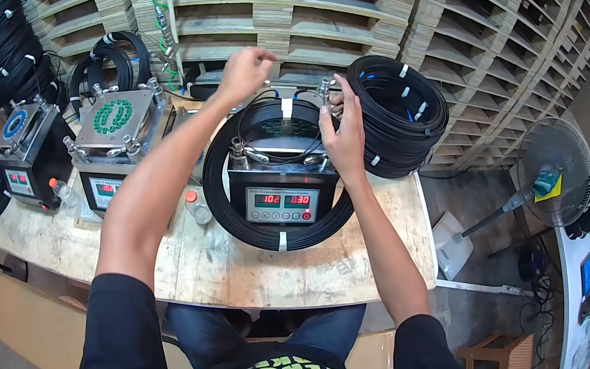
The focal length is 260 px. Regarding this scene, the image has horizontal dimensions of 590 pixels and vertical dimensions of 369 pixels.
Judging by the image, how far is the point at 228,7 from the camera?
72.6cm

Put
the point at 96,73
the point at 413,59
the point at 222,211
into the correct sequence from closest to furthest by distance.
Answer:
the point at 222,211
the point at 96,73
the point at 413,59

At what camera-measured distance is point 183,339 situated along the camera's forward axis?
0.545m

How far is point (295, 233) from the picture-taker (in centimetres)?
54.9

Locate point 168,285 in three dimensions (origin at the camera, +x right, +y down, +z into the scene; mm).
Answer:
(-311, 266, 557)

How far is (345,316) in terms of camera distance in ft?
2.087

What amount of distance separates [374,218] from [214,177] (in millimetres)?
304

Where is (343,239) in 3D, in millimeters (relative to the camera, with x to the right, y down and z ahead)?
(134, 151, 686)

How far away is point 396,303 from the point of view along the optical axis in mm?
365

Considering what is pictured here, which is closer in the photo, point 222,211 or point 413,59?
point 222,211

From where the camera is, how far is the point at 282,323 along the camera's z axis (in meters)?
0.858

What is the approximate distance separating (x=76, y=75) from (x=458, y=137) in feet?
7.399

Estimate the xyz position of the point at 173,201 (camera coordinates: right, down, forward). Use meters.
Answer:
(-0.146, 0.023, 0.285)

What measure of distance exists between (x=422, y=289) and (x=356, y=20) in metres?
1.052

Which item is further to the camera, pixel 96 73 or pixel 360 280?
pixel 96 73

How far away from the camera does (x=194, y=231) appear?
640 mm

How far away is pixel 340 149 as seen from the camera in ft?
1.334

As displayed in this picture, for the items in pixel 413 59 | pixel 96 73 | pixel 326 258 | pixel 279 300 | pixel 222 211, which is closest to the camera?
pixel 222 211

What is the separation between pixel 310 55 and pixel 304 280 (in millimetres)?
799

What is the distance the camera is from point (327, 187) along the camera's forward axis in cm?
59.6

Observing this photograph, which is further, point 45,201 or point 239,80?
point 45,201

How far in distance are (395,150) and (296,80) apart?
585mm

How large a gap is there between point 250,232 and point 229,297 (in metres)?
0.195
